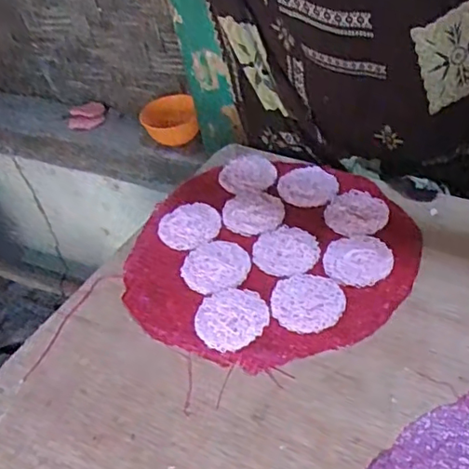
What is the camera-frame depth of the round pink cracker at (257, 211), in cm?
76.6
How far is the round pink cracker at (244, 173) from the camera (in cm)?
83.4
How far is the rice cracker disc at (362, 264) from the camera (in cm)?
69.1
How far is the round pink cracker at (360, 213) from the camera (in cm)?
75.3
